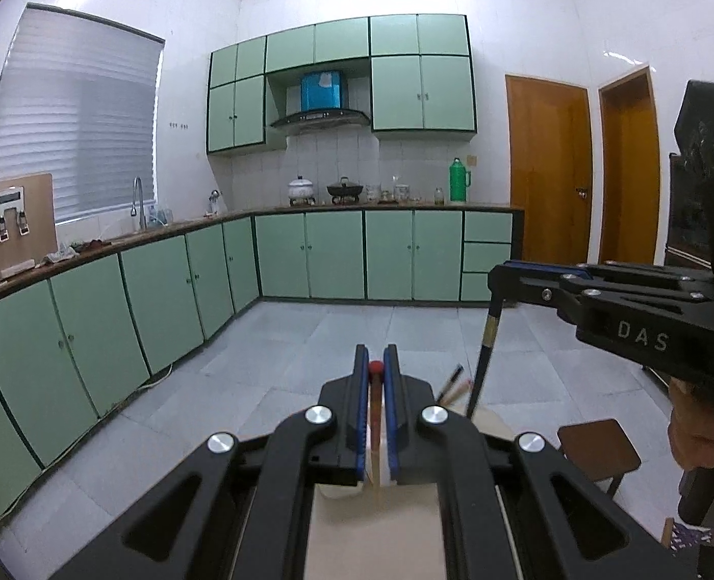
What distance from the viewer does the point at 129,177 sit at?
163.2 cm

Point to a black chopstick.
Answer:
[484, 352]

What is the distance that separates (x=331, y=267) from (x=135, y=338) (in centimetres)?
152.0

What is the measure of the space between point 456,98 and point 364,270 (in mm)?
1470

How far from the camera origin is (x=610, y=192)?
2007mm

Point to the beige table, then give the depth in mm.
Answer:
(374, 546), 289 mm

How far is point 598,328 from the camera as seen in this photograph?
0.069 m

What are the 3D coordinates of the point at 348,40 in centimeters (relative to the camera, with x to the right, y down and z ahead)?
(-10.0, -193.4, 186.8)

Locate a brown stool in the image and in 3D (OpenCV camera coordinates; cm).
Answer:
(598, 446), at (66.2, 45.0, 59.8)

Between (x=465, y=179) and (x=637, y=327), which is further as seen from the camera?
(x=465, y=179)

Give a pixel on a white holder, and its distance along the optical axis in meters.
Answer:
(340,491), 0.364 meters

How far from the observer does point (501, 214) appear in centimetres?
198.3

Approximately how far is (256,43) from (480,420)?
3020mm

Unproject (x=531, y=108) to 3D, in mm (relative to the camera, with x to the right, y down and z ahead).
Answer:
(1502, -1582, 2092)

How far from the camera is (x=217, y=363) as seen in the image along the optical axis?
64.64 inches

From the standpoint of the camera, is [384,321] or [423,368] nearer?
[423,368]

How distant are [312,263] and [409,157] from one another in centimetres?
121.9

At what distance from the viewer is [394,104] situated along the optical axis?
1.991 metres

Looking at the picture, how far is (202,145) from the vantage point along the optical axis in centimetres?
235.7

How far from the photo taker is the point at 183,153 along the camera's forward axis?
2.144 m

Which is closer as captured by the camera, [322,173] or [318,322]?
[318,322]
